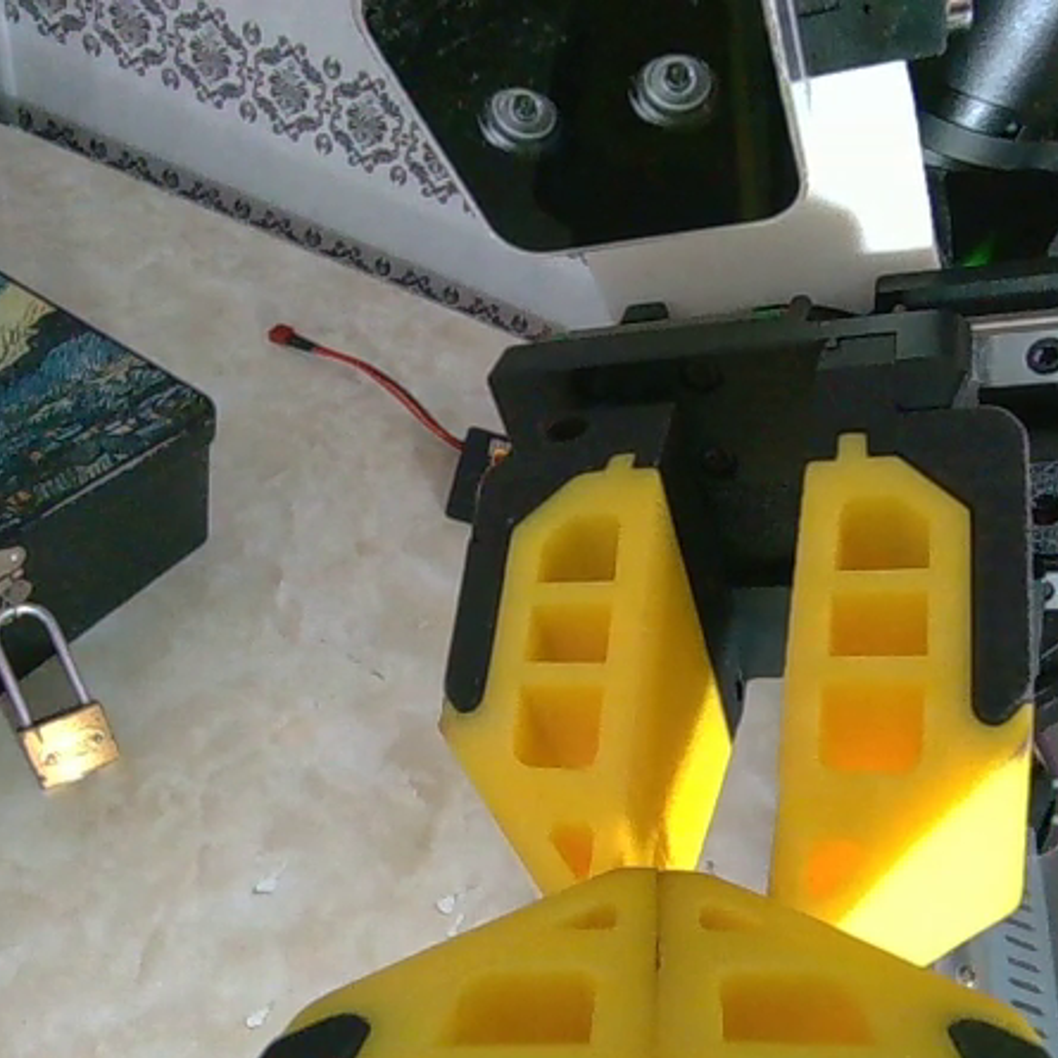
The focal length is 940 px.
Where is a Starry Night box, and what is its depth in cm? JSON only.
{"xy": [55, 445], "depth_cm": 37.8}
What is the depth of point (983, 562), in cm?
10.2
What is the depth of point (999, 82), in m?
0.167
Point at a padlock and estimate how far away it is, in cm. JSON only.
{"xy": [65, 747], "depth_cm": 36.7}
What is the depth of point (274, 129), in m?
0.701
